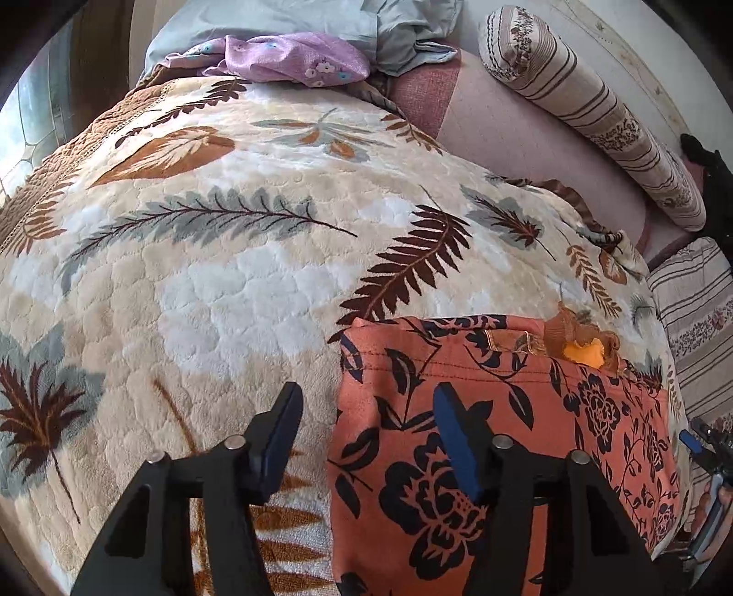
- the spot at pixel 166,344 depth from viewpoint: 12.9 centimetres
- viewer distance to the spot at pixel 366,254: 20.9 centimetres
- the spot at pixel 553,165 → the spot at pixel 166,344 length: 62.7 centimetres
- est. distance the spot at pixel 272,318 to the spot at pixel 325,271: 5.2 centimetres
- the spot at pixel 461,344 distance from viewpoint: 16.6 centimetres
- further back: the spot at pixel 553,165 or the spot at pixel 272,318: The spot at pixel 553,165
- farther from viewpoint the spot at pixel 338,354 vs the spot at pixel 325,271: The spot at pixel 325,271
